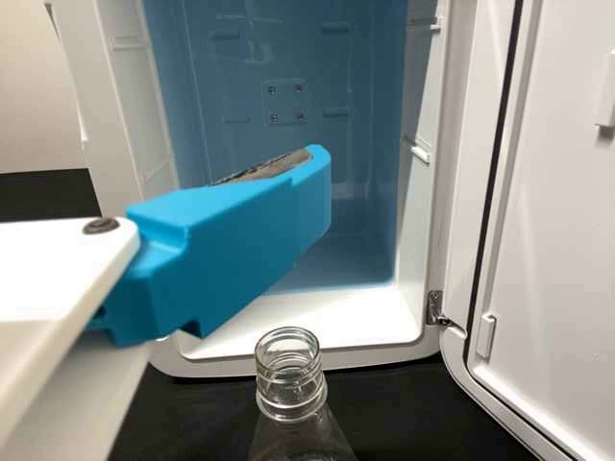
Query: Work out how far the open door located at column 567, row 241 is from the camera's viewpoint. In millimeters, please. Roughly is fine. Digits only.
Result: 225
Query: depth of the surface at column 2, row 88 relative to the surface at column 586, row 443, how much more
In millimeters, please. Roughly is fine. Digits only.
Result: 696
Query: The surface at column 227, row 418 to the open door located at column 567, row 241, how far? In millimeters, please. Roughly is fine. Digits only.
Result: 283
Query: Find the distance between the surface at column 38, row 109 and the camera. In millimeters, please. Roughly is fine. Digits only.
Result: 960
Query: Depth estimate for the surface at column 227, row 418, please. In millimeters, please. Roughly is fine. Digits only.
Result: 350
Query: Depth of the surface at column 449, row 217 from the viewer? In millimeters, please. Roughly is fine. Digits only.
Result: 313
